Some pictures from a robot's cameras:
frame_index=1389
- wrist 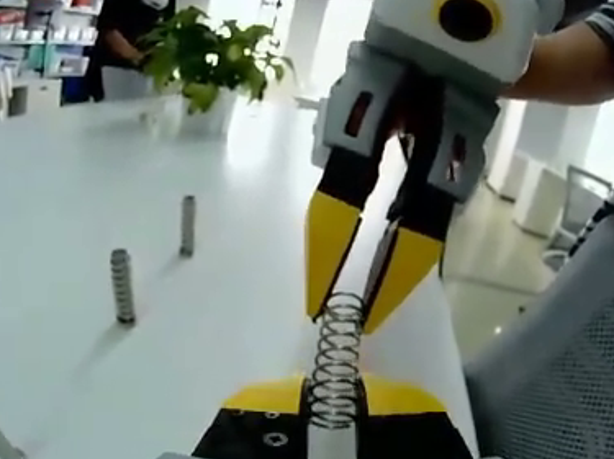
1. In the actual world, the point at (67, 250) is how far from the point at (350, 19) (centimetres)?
532.8cm
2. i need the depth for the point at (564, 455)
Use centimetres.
13.1cm
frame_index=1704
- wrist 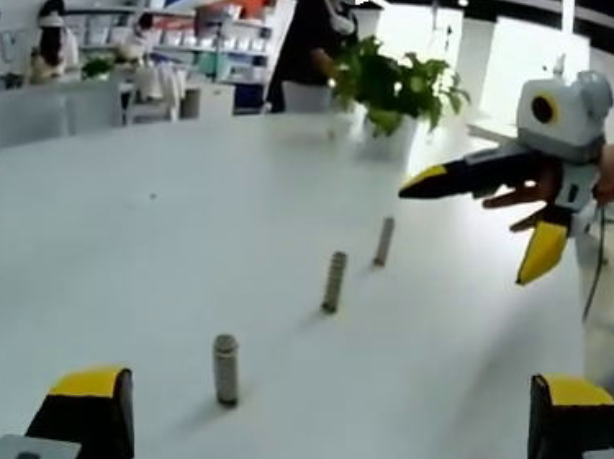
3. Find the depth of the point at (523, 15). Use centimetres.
366.9cm
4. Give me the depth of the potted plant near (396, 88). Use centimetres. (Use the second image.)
82.2cm
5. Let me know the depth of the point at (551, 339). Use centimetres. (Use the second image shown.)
28.1cm
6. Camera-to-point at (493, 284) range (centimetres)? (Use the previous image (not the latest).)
215.7cm
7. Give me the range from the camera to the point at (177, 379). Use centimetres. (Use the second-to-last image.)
19.2cm
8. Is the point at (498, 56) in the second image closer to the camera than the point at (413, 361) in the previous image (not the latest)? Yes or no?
no
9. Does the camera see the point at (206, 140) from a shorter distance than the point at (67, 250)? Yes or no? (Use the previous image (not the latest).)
no
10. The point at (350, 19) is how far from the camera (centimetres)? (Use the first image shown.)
447.8cm
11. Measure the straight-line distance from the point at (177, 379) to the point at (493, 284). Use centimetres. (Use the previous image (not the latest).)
241.8cm
